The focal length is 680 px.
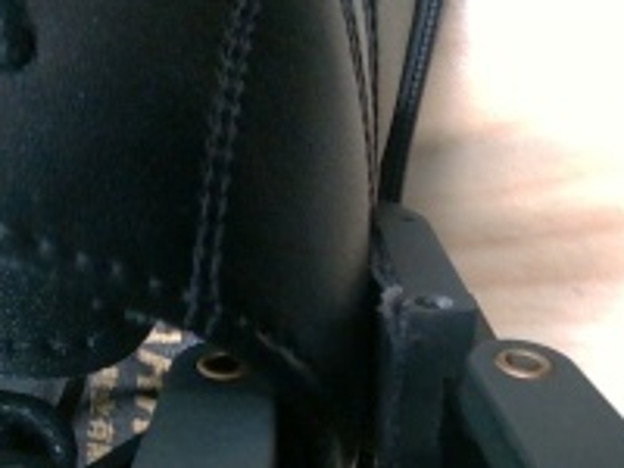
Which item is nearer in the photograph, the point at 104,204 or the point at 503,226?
the point at 104,204

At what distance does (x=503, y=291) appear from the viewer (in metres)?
0.159

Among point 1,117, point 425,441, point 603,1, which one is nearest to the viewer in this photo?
point 1,117

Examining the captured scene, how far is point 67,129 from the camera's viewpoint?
6.2 cm

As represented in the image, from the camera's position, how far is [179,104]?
67 mm

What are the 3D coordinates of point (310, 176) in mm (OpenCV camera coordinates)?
(0, -7, 78)

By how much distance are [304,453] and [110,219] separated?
1.41 inches

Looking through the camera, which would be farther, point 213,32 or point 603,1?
point 603,1

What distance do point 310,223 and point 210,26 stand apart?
2.4 cm

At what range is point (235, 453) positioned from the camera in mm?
64

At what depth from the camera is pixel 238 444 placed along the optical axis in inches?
2.58

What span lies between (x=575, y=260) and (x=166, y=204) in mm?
114

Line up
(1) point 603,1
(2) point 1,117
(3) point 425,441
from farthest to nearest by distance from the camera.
(1) point 603,1
(3) point 425,441
(2) point 1,117

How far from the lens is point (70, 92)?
0.062m

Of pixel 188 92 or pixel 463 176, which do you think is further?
pixel 463 176

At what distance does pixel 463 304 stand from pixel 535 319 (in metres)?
0.086

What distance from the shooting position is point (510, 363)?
0.079 m

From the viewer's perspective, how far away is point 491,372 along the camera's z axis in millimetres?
75

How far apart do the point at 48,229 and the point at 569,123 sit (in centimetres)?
11.9

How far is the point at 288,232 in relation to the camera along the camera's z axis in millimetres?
75

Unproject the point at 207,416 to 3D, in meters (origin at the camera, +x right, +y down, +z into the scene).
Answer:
(-0.011, 0.019, 0.070)

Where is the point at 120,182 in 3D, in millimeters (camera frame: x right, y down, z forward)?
(-18, -5, 64)
